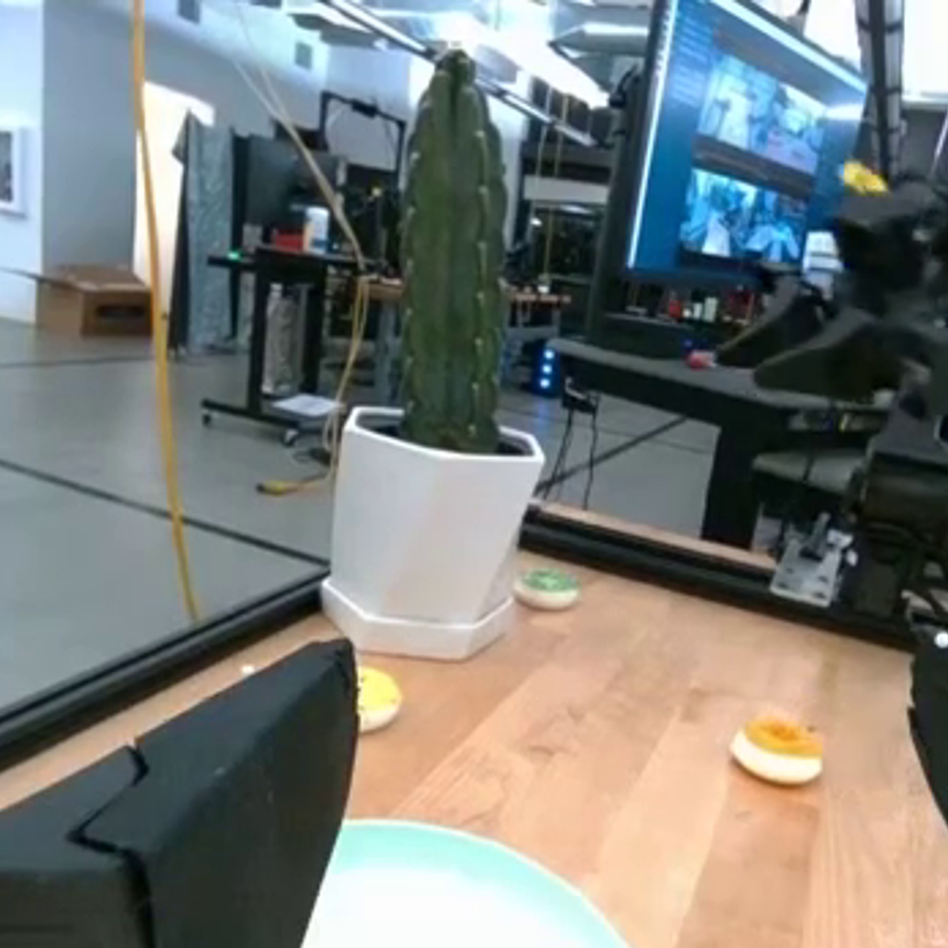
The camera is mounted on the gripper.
[INFO] the yellow-iced donut at x=777, y=747 left or right of hand: right
[INFO] horizontal and vertical gripper correction for the light blue plate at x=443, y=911 (metres; count right and up as positive): -0.05, -0.21
[INFO] forward fingertip travel left to the yellow-iced donut at x=777, y=747 (metres): 0.32
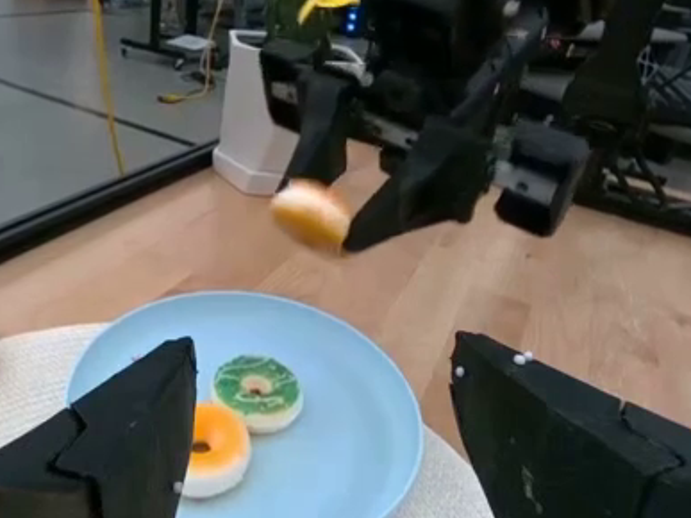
[INFO] the light blue plate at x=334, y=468 left or right of hand: right
[INFO] horizontal and vertical gripper correction for the yellow-iced donut at x=218, y=454 (metres; count right and up as positive): -0.03, -0.13
[INFO] forward fingertip travel left to the yellow-iced donut at x=218, y=454 (metres): 0.13
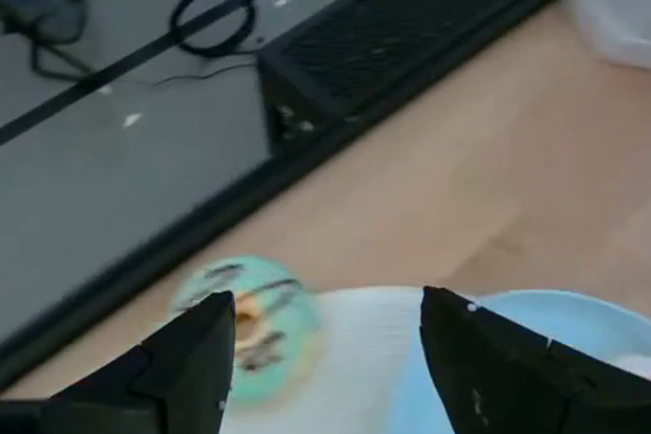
[INFO] the light blue plate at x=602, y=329 left or right of hand: right
[INFO] horizontal and vertical gripper correction for the green-iced donut (metres; count right and up as positive): -0.01, -0.07
[INFO] forward fingertip travel left to the green-iced donut (metres): 0.11
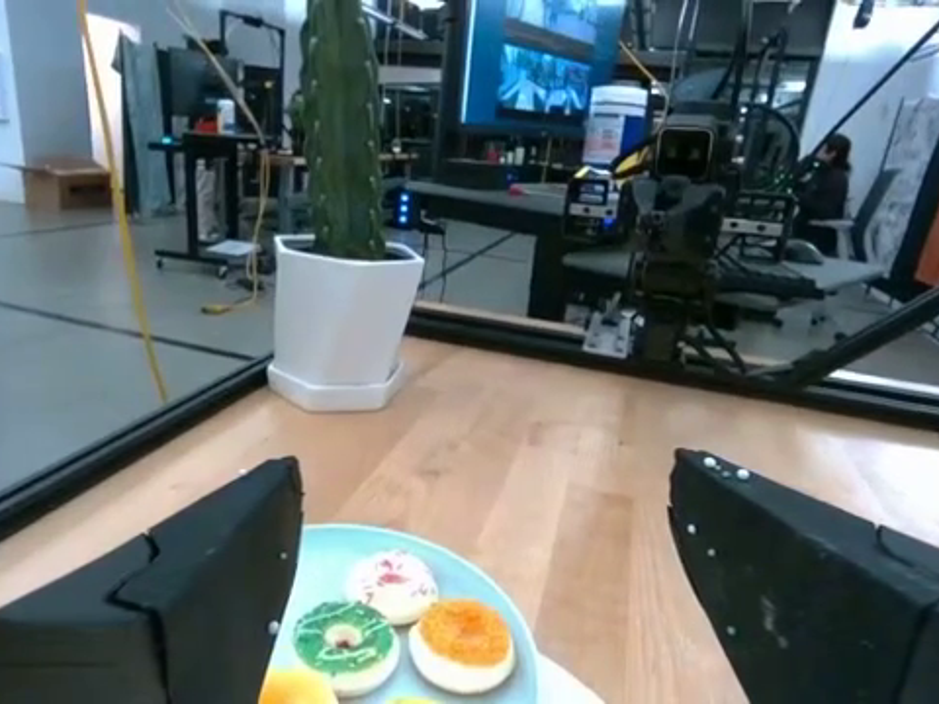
[INFO] the green-iced donut left or right of hand: left
[INFO] horizontal and vertical gripper correction for the light blue plate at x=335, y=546 (metres; positive means right and up): -0.06, -0.17
[INFO] forward fingertip travel left to the green-iced donut (metres): 0.14
